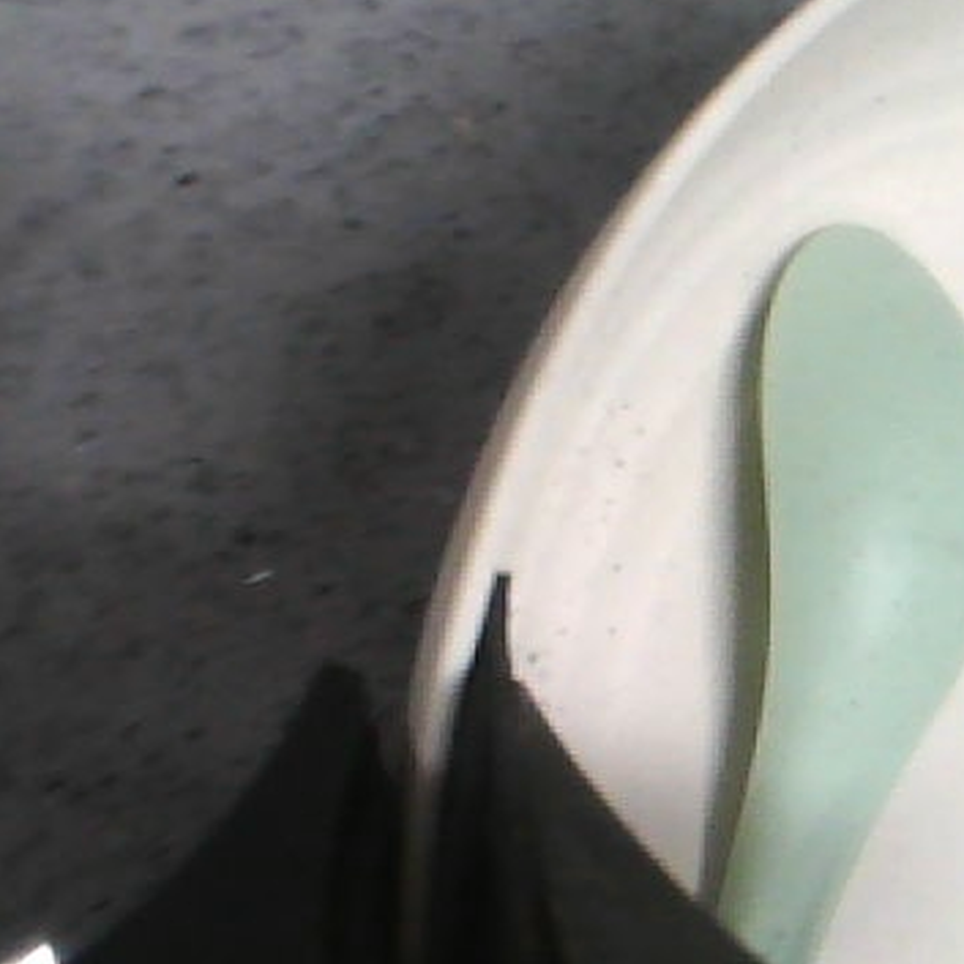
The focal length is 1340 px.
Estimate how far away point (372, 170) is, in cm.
20.2
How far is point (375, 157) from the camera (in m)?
0.203
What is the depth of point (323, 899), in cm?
8.2
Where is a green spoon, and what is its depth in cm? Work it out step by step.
Location: (869, 561)
Edge pixels: (838, 903), (895, 244)
Apparent span = sqrt((895 - 838)^2 + (903 - 244)^2) = 661 px
Real span: about 8.6 cm
Distance = focal length * real span / apparent span = 1340 * 8.6 / 661 = 17.4 cm
